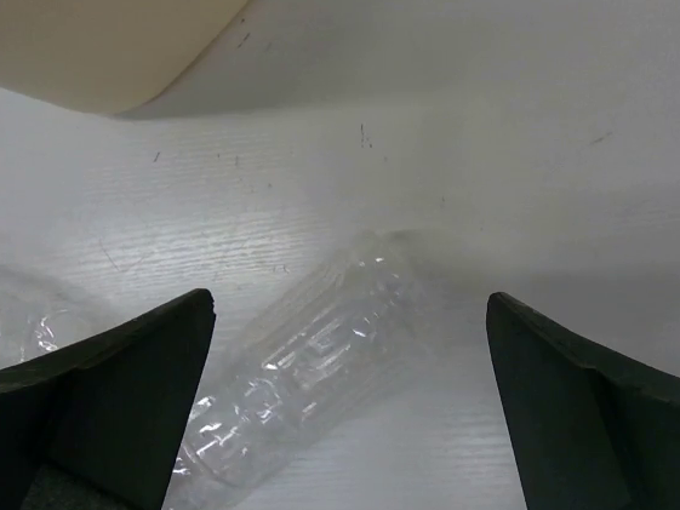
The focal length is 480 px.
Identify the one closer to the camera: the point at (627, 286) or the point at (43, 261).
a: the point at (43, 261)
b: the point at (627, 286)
b: the point at (627, 286)
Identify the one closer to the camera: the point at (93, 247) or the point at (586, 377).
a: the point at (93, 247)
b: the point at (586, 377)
b: the point at (586, 377)
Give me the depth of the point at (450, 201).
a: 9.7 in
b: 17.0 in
a: 9.7 in
